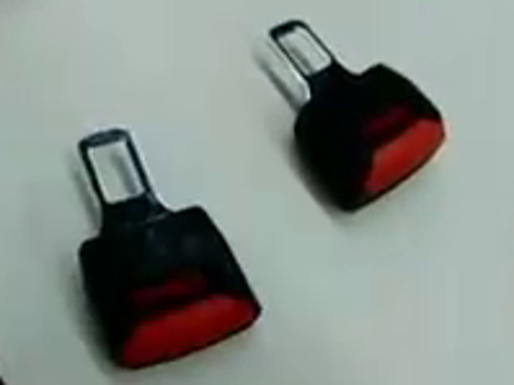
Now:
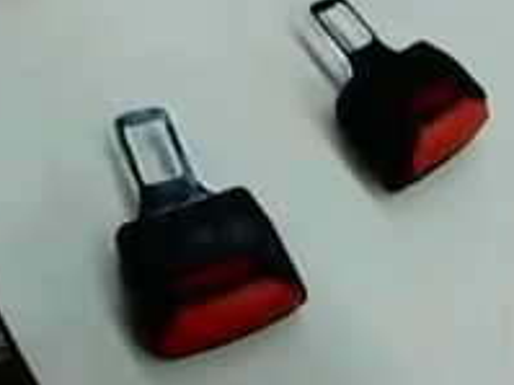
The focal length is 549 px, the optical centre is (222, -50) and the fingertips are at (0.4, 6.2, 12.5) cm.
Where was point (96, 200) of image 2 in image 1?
[62, 217]
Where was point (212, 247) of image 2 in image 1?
[169, 263]
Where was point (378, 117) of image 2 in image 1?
[334, 139]
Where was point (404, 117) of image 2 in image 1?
[358, 140]
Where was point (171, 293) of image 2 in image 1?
[131, 306]
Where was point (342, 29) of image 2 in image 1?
[301, 52]
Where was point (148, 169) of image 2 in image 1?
[110, 188]
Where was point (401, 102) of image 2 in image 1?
[356, 125]
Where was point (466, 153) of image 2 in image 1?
[423, 174]
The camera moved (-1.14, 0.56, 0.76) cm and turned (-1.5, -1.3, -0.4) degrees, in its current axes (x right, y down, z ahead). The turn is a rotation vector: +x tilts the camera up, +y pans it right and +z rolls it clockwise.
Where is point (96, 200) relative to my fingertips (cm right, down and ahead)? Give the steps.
In image 1: (62, 217)
Lens distortion: too large to triangulate
Depth by eye ~ 18.3 cm
Right of the camera ~ -4.6 cm
Down from the camera ~ 9.2 cm
Offset = (right, down, depth) - fingertips = (-4.6, 9.2, 18.3) - (0.4, 6.2, 12.5) = (-5.0, 3.0, 5.8) cm
Would closing now pinch that exact spot? no
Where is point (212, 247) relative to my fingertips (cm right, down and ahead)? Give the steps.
In image 1: (169, 263)
Lens distortion: too large to triangulate
Depth by eye ~ 15.5 cm
Right of the camera ~ -0.3 cm
Down from the camera ~ 9.4 cm
Offset = (right, down, depth) - fingertips = (-0.3, 9.4, 15.5) - (0.4, 6.2, 12.5) = (-0.7, 3.2, 3.0) cm
Would closing now pinch that exact spot? no
